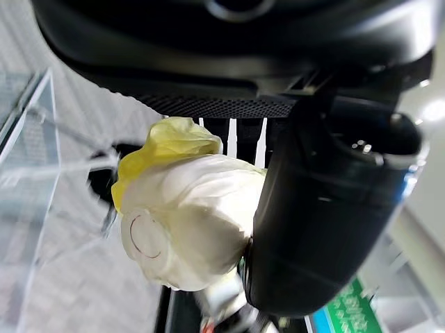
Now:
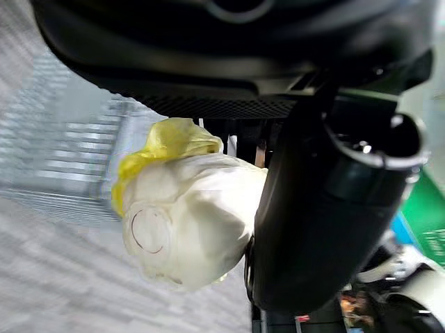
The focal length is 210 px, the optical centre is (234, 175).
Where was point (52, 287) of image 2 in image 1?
out of view
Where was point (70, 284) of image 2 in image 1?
out of view
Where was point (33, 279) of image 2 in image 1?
out of view
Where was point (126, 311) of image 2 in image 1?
out of view
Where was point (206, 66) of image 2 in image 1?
on the gripper
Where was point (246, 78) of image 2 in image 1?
on the gripper
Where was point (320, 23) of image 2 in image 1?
on the gripper
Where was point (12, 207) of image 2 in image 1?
out of view
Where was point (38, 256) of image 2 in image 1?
out of view
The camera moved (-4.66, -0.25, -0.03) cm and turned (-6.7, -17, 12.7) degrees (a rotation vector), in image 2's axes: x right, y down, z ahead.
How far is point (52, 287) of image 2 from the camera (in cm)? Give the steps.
In image 1: out of view, so can't triangulate
Estimated depth ≈ 73.1 cm
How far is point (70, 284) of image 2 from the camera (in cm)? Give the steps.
In image 1: out of view, so can't triangulate
Estimated depth ≈ 78.3 cm
